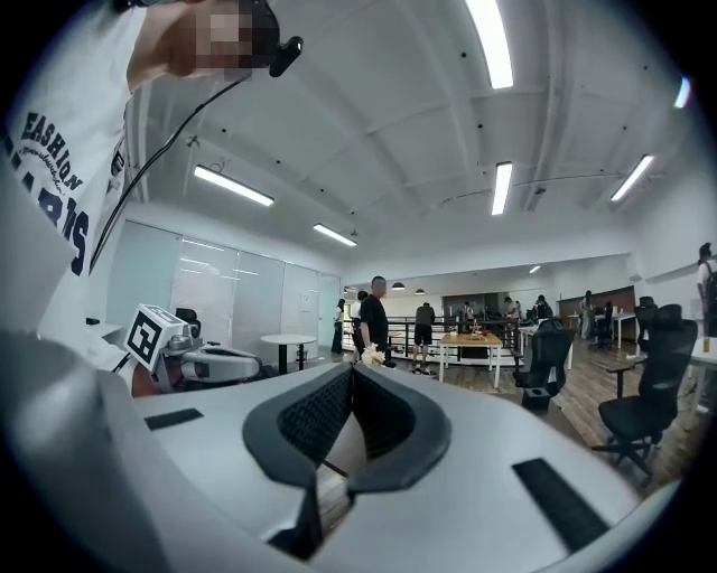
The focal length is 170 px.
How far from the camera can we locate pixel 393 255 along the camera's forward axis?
4710 millimetres

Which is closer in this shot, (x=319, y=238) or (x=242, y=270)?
(x=242, y=270)

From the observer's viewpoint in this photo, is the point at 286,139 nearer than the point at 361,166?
Yes

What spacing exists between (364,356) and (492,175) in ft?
11.892

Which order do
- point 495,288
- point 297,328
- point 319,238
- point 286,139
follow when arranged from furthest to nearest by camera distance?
point 495,288 → point 319,238 → point 297,328 → point 286,139

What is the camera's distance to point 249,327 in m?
2.905

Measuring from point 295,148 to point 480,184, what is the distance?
3424mm

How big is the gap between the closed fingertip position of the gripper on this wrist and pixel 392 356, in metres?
4.720

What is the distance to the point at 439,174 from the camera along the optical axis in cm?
267.5

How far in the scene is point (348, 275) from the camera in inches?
219.08

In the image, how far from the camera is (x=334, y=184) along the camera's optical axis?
10.286 feet

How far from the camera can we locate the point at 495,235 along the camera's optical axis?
3.138m

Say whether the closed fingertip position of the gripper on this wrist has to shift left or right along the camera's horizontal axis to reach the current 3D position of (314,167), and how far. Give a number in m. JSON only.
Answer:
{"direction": "left", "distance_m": 0.814}

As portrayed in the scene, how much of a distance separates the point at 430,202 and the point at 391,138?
1871 millimetres

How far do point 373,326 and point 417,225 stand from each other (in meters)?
3.397

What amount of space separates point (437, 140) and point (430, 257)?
104.65 inches

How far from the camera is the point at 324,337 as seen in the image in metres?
4.571

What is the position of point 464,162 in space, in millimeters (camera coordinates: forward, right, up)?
(2292, 1818, 2067)

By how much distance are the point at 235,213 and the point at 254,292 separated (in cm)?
173.0

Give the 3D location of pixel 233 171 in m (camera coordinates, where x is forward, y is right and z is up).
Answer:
(2.338, -2.311, 2.019)

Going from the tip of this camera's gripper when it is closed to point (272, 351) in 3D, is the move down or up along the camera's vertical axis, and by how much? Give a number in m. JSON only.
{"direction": "down", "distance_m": 1.448}

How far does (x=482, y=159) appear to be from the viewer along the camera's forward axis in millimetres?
2065

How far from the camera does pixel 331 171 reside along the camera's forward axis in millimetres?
2795

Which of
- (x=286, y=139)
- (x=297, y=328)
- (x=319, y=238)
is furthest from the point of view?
(x=319, y=238)

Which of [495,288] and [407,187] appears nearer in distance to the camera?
[407,187]

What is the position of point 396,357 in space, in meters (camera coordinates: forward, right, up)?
(4.202, 0.966, -2.020)

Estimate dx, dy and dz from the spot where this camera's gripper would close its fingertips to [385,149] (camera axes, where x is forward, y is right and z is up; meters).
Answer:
(2.222, 0.437, 2.218)
